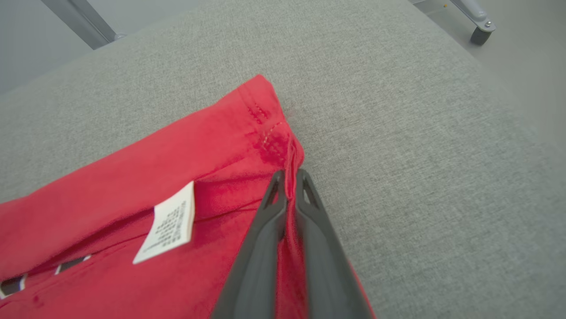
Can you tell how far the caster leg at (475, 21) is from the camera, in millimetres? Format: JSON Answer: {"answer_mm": 607}
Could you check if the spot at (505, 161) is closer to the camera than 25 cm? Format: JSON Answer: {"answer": true}
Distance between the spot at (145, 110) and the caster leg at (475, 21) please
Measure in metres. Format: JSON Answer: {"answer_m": 0.875}
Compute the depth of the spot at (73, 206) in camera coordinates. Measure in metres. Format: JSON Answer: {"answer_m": 0.135}
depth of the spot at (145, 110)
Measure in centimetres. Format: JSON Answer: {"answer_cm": 18.8}
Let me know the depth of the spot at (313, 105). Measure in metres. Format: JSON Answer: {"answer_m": 0.166}
